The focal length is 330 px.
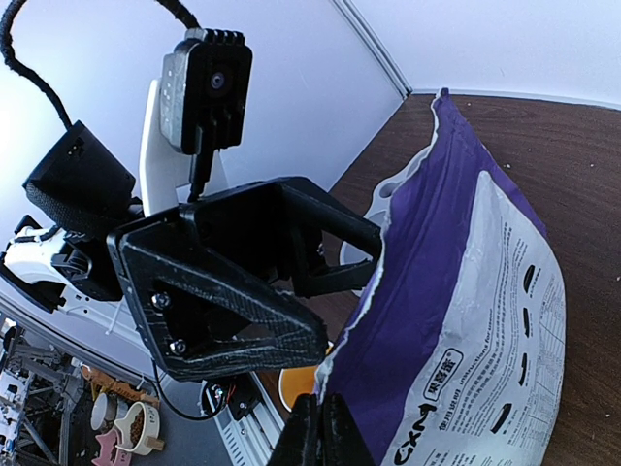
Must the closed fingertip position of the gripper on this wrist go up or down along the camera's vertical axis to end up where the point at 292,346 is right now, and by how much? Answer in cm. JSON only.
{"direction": "up", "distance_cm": 2.0}

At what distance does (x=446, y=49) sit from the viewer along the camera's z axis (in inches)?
23.20

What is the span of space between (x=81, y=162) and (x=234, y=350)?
0.142m

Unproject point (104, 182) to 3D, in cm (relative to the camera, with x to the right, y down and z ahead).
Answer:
(-12.6, -2.9, 16.7)

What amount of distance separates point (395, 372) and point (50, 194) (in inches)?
7.60

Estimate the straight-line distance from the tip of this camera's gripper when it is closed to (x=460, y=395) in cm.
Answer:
5.8

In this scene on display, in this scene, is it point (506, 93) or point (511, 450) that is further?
point (506, 93)

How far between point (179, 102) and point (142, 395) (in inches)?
30.99

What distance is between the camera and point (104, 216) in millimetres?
168

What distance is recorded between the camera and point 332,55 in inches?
27.67

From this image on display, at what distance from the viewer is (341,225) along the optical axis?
14.7cm

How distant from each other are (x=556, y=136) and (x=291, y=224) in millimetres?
492

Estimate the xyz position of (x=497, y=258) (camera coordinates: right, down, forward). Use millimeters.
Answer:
(81, 12, 131)

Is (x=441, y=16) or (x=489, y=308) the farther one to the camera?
(x=441, y=16)

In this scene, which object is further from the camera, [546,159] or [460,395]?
[546,159]

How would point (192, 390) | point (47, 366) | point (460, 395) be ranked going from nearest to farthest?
point (460, 395), point (192, 390), point (47, 366)

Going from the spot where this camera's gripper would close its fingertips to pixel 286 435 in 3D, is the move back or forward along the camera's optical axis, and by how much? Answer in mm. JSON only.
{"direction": "back", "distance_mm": 24}

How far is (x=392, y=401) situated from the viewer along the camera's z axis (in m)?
0.097

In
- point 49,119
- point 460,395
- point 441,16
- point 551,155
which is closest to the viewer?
point 460,395

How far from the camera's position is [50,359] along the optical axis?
939mm

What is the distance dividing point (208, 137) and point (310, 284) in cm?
9.1

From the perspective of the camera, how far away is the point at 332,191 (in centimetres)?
72.4

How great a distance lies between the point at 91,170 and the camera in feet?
0.524

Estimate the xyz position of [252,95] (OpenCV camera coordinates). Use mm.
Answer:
(-132, -285, 647)

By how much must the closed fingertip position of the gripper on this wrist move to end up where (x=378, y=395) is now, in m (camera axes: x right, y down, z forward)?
(0.019, -0.002, 0.003)

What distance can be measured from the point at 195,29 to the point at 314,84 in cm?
64.8

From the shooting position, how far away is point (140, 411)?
2.056 feet
